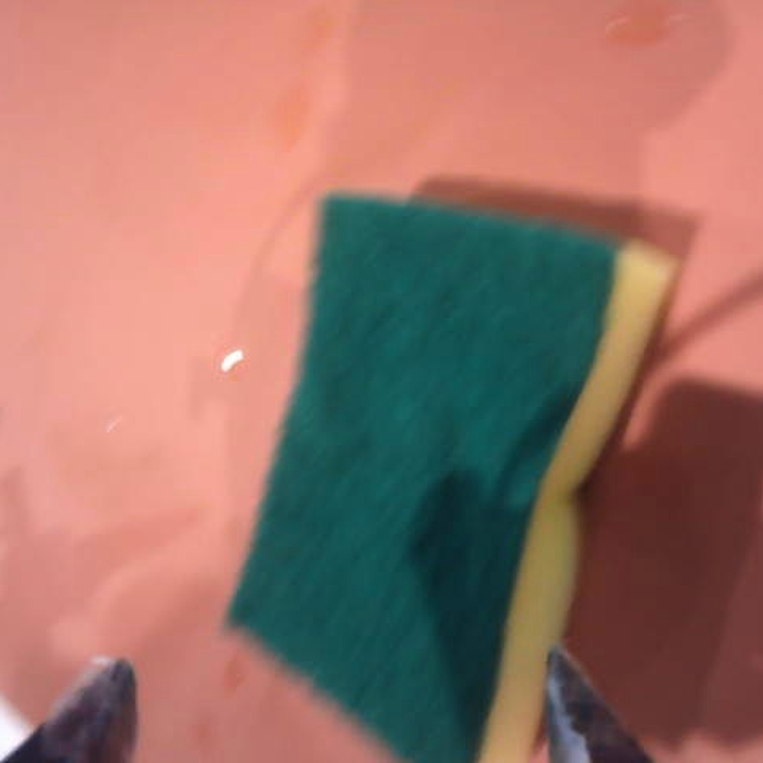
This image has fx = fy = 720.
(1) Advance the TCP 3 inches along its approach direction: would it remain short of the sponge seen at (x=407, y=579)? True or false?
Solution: false
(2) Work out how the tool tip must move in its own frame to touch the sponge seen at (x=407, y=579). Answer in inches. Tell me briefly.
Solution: Shift 0.3 inches right, 0.9 inches down and 1.4 inches forward.
